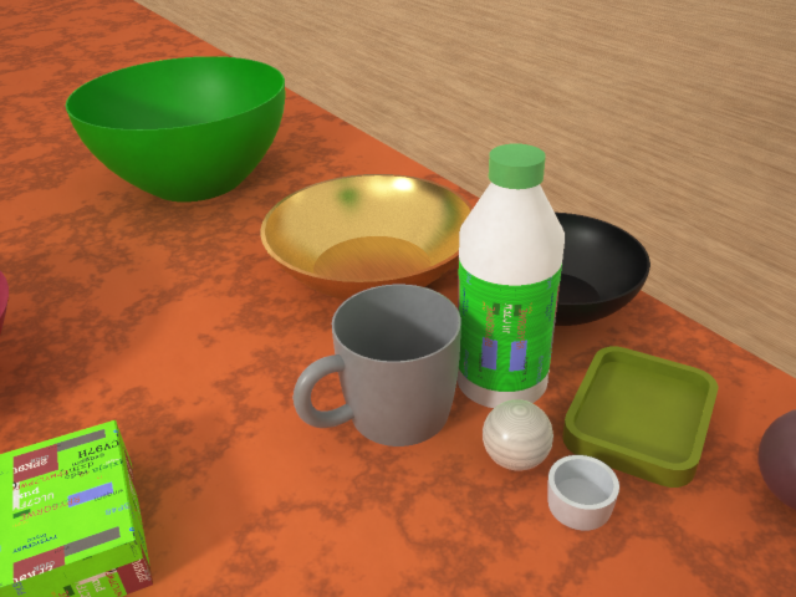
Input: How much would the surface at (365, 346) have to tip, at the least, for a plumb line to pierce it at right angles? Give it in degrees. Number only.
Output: 85
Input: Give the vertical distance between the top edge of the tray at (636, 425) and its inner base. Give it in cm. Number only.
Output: 1
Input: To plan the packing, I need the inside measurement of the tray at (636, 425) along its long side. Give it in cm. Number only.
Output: 8
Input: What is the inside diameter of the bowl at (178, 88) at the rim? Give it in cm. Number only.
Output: 20
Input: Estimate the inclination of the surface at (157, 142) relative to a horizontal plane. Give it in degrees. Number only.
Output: 83
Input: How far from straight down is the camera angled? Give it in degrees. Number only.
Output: 55
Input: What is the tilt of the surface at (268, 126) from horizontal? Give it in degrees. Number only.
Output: 73
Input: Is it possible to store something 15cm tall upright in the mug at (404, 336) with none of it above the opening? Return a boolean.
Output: False
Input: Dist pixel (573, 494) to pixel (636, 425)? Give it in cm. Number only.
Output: 7
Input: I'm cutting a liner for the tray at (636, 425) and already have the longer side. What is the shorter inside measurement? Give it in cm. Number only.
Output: 7
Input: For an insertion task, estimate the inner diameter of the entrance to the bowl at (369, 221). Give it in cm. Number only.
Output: 16
